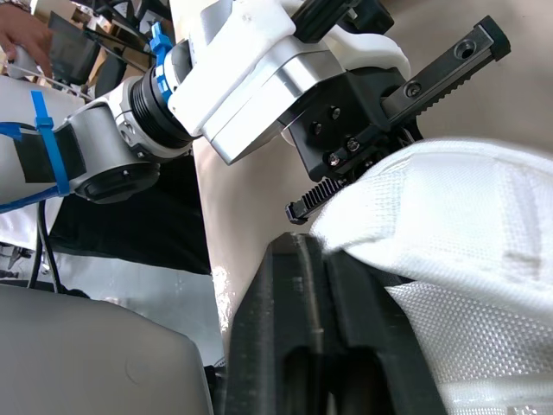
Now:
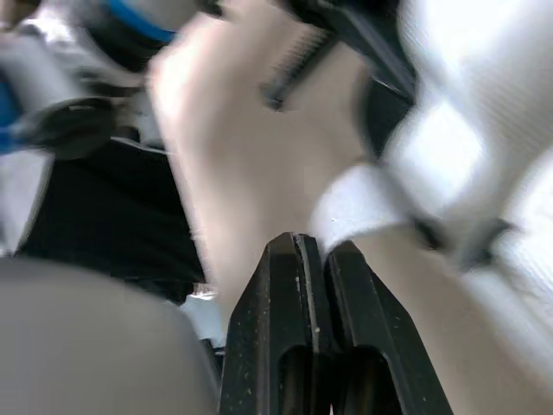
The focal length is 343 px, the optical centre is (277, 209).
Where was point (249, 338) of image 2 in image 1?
on the gripper
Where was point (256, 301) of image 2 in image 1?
on the gripper
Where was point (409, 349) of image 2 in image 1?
on the gripper
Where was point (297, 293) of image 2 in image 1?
on the gripper
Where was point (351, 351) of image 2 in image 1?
on the gripper
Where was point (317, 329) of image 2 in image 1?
on the gripper
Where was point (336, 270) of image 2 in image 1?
on the gripper
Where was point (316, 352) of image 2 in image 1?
on the gripper
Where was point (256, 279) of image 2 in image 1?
on the gripper
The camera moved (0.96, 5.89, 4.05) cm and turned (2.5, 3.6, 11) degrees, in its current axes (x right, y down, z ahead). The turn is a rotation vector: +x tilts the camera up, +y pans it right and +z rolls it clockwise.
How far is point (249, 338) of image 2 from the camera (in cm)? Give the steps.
Same point in image 1: it moves with the camera, so can't triangulate
Depth ≈ 5.9 cm
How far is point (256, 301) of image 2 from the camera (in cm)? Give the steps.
Same point in image 1: it moves with the camera, so can't triangulate
Depth ≈ 6.3 cm
